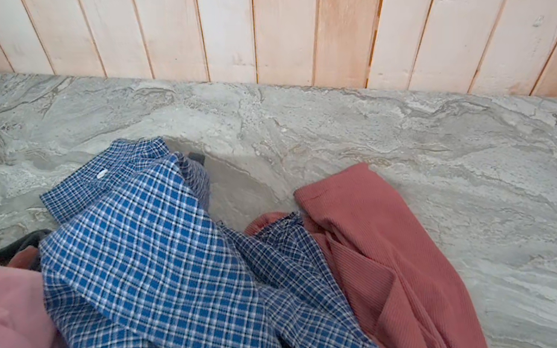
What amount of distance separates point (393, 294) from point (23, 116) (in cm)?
44.7

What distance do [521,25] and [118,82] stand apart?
1.505 ft

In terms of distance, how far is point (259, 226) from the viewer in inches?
14.37

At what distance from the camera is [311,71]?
49.4cm

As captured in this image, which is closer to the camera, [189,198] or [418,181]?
[189,198]

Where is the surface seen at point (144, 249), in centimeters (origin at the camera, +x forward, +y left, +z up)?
(19.7, 6.7, -3.5)

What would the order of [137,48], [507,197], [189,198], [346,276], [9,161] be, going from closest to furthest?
[189,198]
[346,276]
[507,197]
[9,161]
[137,48]

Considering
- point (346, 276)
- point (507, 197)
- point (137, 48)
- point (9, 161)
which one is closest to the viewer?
point (346, 276)

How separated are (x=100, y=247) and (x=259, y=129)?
263mm

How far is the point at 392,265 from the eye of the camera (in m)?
0.304

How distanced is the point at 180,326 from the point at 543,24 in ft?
1.460

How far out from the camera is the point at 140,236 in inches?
7.72

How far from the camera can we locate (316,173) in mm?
404

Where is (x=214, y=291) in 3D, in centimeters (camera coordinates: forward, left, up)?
(19.9, 3.2, -5.4)

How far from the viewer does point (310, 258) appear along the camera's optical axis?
0.325 meters

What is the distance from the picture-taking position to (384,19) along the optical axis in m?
0.439

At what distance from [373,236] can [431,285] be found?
0.053 metres

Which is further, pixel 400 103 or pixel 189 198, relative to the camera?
pixel 400 103

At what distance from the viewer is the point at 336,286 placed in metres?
0.304

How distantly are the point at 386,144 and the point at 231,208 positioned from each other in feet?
0.563

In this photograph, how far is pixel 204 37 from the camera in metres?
0.480

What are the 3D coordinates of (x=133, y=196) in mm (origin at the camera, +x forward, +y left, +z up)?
(200, 74, -11)

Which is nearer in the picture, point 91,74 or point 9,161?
point 9,161
